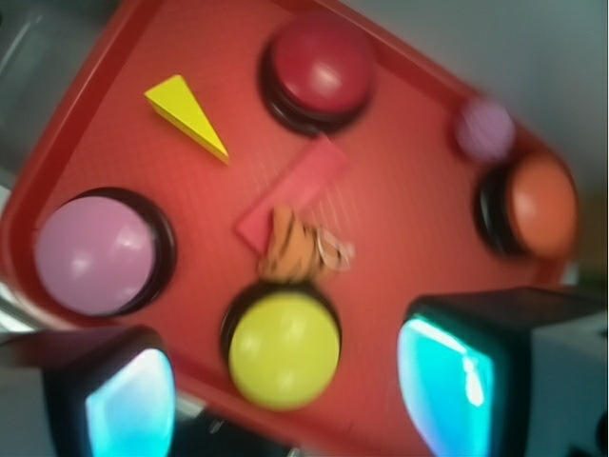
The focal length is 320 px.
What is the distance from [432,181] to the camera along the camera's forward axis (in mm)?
247

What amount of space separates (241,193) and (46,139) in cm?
13.5

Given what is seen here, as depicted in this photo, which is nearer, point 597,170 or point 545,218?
point 545,218

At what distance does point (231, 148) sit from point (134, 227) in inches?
3.41

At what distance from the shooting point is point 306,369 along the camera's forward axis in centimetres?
19.4

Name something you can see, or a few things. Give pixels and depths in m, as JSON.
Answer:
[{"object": "wedge", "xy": [186, 114], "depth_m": 0.193}]

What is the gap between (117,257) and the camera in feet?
0.599

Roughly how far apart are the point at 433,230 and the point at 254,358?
0.166 m

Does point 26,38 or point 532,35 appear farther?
point 532,35

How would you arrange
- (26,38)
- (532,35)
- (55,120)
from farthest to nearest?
(532,35) → (26,38) → (55,120)

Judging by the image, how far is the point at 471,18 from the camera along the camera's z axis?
25.6 cm

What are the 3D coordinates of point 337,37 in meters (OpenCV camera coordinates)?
(0.032, -0.129, 0.201)

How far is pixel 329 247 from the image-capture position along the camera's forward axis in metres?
0.203

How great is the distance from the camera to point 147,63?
8.63 inches

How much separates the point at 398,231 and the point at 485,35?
0.196 metres

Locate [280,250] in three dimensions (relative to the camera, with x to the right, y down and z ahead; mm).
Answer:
(-5, 11, 190)

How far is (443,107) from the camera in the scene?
24.9 cm

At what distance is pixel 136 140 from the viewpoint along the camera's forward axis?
0.714 feet
